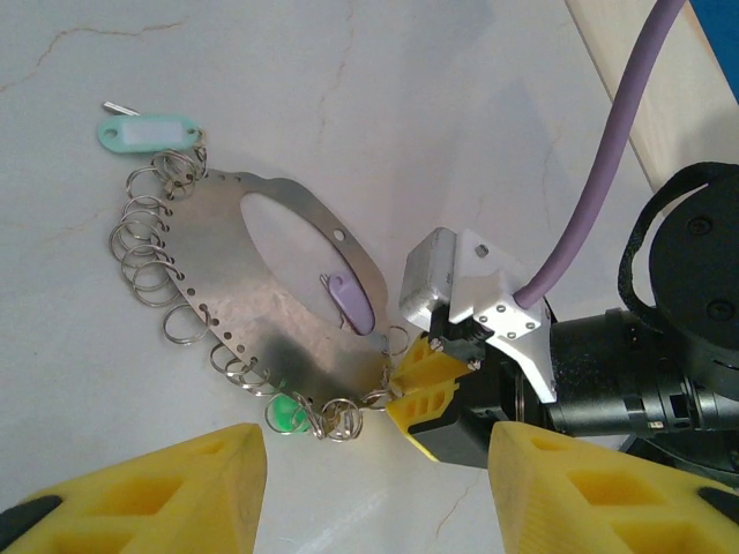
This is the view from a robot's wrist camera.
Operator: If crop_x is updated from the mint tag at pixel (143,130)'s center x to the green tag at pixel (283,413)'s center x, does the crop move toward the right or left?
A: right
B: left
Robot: A
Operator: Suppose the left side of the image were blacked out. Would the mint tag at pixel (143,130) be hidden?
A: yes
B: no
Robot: A
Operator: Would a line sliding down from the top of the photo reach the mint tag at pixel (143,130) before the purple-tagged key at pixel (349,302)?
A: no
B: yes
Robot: B
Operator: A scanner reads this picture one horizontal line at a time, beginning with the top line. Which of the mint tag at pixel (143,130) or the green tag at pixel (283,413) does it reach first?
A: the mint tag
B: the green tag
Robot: A
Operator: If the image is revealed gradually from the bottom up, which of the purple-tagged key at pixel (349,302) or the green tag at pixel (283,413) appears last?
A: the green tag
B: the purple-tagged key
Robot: B
